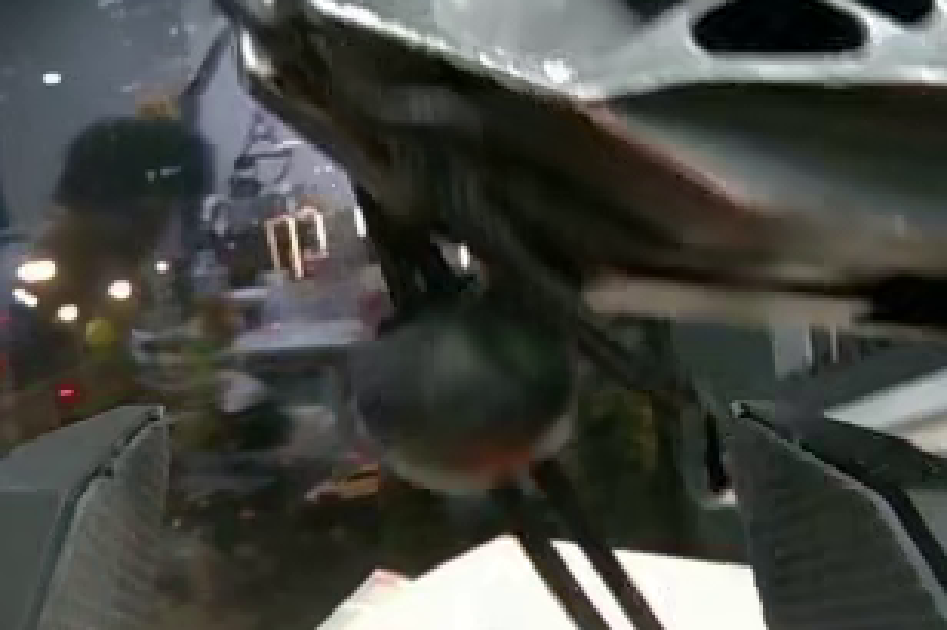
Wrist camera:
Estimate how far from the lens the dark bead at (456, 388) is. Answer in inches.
Approximately 3.7 inches.
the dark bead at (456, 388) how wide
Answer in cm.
About 1.7 centimeters, judging by the image.
